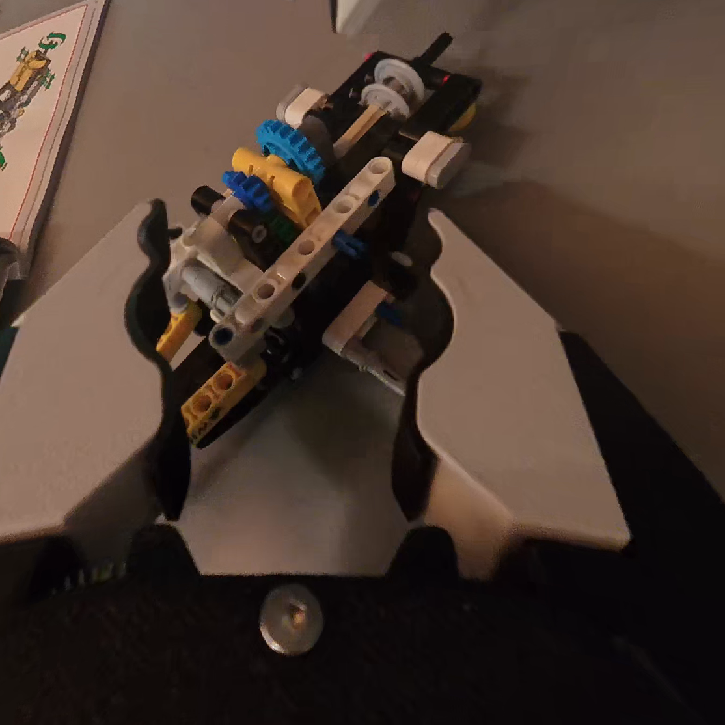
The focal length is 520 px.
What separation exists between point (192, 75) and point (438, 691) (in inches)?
10.33

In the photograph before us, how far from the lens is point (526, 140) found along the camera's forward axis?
173 mm

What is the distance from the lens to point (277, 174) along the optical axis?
127 millimetres

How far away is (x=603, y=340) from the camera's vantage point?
15.3 cm

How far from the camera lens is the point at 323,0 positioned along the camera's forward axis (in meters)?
0.218

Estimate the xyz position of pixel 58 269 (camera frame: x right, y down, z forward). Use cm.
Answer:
(-13.9, -4.4, 22.1)

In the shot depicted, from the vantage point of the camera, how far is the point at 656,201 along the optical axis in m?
0.157

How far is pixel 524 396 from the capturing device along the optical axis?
3.33 inches

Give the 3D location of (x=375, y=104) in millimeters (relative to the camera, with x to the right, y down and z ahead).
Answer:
(4, -82, 153)

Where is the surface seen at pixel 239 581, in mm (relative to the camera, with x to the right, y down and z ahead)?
(-13, 21, 58)

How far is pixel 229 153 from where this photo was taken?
21.0 cm

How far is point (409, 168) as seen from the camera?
5.61 inches

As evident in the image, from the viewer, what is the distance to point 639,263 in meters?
0.155
